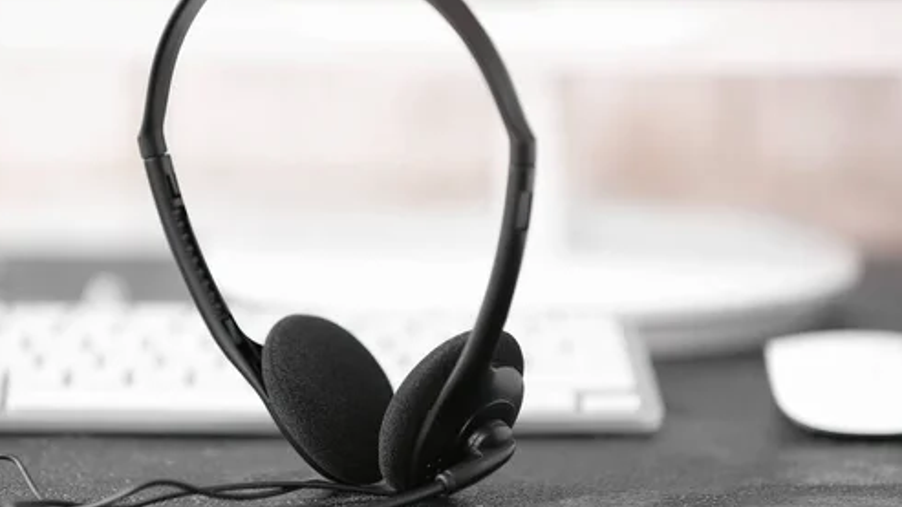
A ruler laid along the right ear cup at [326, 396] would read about 6 cm.
